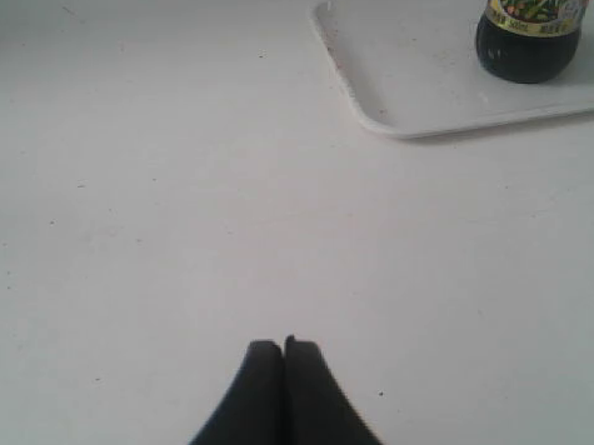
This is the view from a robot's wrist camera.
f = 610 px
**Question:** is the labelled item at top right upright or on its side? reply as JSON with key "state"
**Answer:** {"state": "upright"}

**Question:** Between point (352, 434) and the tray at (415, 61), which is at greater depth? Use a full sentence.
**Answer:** In this photo, of point (352, 434) and the tray at (415, 61), the more distant one is the tray at (415, 61).

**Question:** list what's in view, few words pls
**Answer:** white tray, dark bottle with label, black gripper, white surface

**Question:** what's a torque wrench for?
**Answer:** A torque wrench is for tightening a bolt or nut to a set torque.

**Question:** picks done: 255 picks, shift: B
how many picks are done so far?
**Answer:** 255 picks are done so far.

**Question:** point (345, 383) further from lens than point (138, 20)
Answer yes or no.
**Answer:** No.

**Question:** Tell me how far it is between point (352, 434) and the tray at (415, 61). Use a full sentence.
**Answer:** Between point (352, 434) and the tray at (415, 61), the distance is 403 mm.

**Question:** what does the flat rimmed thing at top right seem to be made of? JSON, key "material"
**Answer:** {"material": "plastic"}

